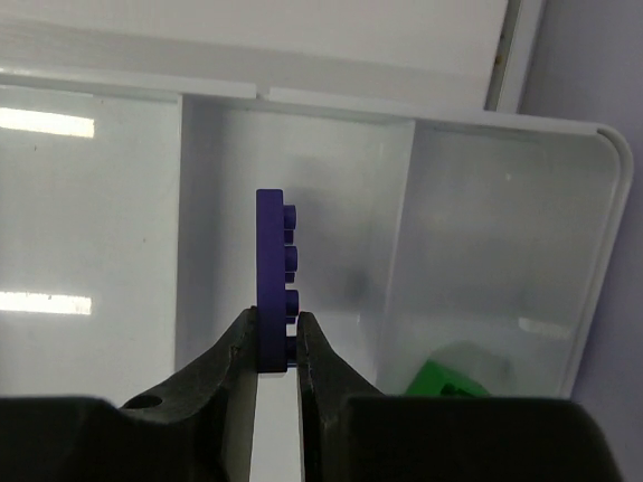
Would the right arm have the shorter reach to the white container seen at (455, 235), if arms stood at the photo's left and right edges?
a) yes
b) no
a
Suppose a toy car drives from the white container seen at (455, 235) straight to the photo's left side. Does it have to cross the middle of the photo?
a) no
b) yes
b
